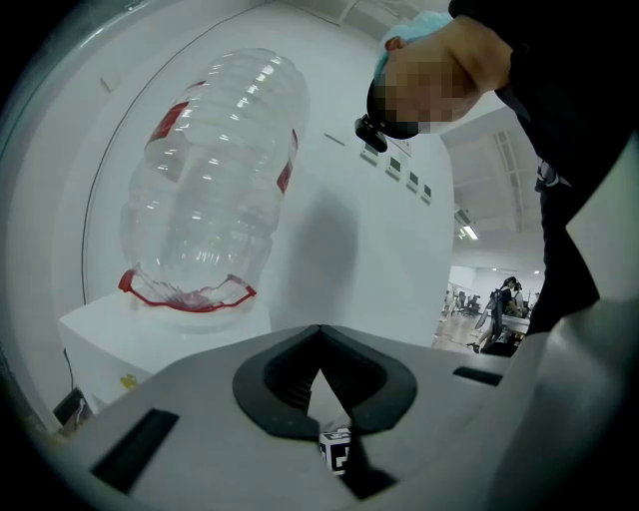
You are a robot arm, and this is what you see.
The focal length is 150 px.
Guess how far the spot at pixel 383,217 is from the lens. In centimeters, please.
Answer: Somewhere near 53.6 cm.
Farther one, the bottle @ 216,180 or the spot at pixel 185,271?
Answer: Probably the spot at pixel 185,271.
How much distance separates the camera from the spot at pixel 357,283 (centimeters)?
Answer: The depth is 49.3 cm.
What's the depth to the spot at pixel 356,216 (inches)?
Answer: The camera is 19.2 in from the spot at pixel 356,216.
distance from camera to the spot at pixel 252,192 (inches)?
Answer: The depth is 6.7 in.
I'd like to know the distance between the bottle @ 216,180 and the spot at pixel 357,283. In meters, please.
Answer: Close to 0.469 m.
